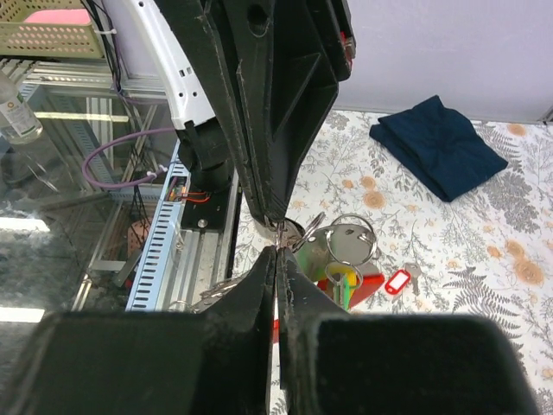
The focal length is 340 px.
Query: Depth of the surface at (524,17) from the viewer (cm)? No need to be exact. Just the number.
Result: 63
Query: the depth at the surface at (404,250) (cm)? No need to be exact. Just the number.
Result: 54
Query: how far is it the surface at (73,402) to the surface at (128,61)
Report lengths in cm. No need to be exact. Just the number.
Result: 85
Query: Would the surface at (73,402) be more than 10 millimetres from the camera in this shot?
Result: Yes
